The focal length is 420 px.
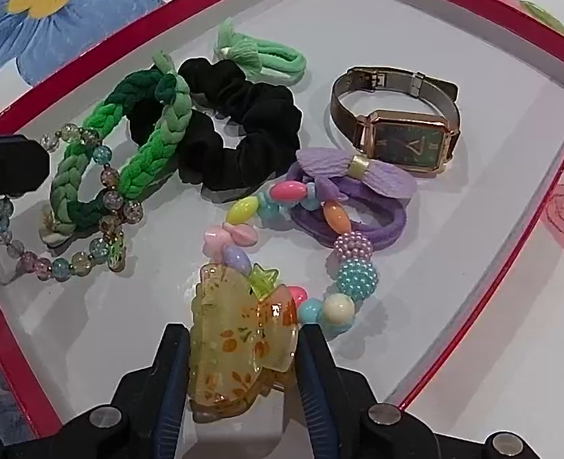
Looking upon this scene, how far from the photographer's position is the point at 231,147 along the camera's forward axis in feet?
0.582

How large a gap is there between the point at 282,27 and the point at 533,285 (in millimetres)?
188

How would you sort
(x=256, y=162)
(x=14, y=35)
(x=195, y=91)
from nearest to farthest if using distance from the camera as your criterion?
1. (x=256, y=162)
2. (x=195, y=91)
3. (x=14, y=35)

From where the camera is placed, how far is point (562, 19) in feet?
0.674

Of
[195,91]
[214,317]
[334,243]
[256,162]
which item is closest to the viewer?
[214,317]

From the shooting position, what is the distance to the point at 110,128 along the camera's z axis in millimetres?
164

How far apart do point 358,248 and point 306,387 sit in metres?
0.055

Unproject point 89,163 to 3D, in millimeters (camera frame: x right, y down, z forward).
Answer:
(-81, -28, 165)

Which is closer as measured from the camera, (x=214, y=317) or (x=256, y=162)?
(x=214, y=317)

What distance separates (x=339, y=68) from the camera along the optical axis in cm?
20.5

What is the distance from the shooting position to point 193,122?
0.169 metres

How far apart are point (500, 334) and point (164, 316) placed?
0.391 ft

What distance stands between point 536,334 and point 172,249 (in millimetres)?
141

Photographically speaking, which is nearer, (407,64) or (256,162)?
(256,162)

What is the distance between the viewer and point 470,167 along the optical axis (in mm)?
168

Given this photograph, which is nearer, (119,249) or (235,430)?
(235,430)

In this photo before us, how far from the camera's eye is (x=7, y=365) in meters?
0.111

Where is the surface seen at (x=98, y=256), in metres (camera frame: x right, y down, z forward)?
(-0.072, 0.011, 0.156)

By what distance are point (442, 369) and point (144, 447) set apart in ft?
0.319

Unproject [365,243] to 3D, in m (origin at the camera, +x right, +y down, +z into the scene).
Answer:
(0.028, 0.005, 0.141)

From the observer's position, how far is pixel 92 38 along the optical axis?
225mm

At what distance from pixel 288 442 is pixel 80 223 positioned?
0.115m

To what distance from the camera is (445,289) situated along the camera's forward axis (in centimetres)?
14.2
